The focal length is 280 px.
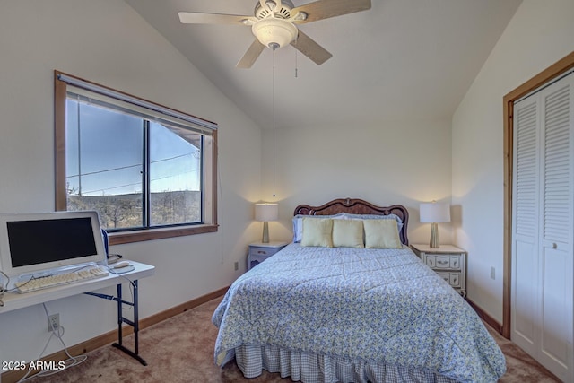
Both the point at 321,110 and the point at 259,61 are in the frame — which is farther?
the point at 321,110

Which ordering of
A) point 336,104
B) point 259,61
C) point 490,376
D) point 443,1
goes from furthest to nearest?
point 336,104
point 259,61
point 443,1
point 490,376

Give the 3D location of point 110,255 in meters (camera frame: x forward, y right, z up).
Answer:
(2.39, -1.51, -0.54)

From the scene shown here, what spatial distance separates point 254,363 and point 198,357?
1.78ft

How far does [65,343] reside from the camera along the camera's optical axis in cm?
211

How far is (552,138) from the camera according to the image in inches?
80.7

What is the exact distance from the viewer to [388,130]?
4113 mm

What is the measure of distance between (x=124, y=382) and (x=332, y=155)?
11.6ft

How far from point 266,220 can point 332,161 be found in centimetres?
135

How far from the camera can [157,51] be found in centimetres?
284

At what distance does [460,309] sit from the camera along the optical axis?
171cm

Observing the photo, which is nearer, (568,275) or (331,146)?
(568,275)

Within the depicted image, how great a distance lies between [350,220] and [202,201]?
191cm

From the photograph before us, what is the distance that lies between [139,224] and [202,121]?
1.37m

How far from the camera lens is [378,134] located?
4.15 metres

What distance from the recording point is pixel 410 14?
2418mm

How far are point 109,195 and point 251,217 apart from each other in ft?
6.93

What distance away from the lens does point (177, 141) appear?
10.7 feet

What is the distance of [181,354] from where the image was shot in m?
2.26

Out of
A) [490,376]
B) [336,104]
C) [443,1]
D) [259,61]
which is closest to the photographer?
[490,376]

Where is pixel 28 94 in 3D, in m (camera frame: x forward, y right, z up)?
(1.95, -1.81, 0.68)

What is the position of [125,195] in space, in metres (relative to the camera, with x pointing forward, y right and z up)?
(2.71, -1.57, -0.03)

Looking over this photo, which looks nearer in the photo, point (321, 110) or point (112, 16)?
point (112, 16)
